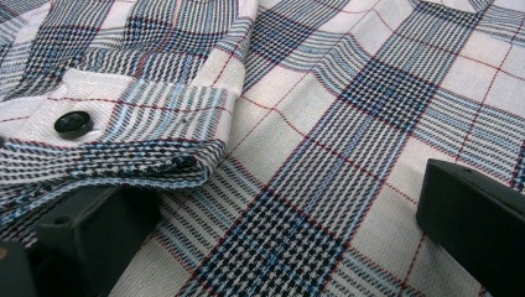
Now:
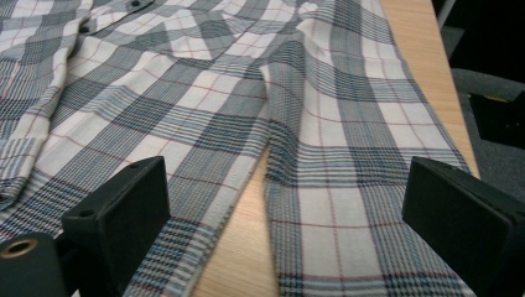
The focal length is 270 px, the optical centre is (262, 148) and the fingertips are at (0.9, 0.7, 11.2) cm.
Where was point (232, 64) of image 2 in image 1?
[522, 27]
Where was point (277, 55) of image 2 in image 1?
out of view
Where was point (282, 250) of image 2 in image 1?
out of view
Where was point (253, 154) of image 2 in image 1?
out of view
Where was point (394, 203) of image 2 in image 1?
out of view
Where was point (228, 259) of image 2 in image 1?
out of view
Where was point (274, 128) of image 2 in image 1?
out of view
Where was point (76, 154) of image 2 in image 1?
[294, 147]
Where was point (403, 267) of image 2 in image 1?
out of view
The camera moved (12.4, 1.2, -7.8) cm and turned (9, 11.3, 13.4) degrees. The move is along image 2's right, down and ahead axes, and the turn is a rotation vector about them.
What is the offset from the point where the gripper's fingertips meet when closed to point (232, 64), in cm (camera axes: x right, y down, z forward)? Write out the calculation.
In image 1: (522, 27)
Lens distortion: small
Without the rotation = (522, 27) rotated by (-9, -11.3, -13.4) degrees = (401, 47)
Shift in x = 401 − 232 = 169 px
Pixels from centre = 401 − 262 = 139 px
Depth = (focal length × move right − pixels from centre × move ahead) / shift = (270 × 12.4 − 139 × (-7.8)) / 169 = (3348 − (-1084.2)) / 169 = 4432.2 / 169 = 26.2 cm
Right of the camera = (x − centre x) × depth / focal length = (232 − 262) × 26.2 / 270 = -2.9 cm
Down from the camera = (y − centre y) × depth / focal length = (64 − 148) × 26.2 / 270 = -8.2 cm
From the fingertips = (right, down, depth) − fingertips = (-2.9, -8.2, 26.2) − (0.9, 0.7, 11.2) = (-3.8, -8.9, 15.0) cm
Between the fingers? no
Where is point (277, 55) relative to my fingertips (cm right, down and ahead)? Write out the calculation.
In image 1: out of view, so can't triangulate
Depth ≈ 21.6 cm
Right of the camera = (x − centre x) × depth / focal length = (277 − 262) × 21.6 / 270 = 1.2 cm
Down from the camera = (y − centre y) × depth / focal length = (55 − 148) × 21.6 / 270 = -7.4 cm
From the fingertips = (right, down, depth) − fingertips = (1.2, -7.4, 21.6) − (0.9, 0.7, 11.2) = (0.3, -8.1, 10.4) cm
Between the fingers? no
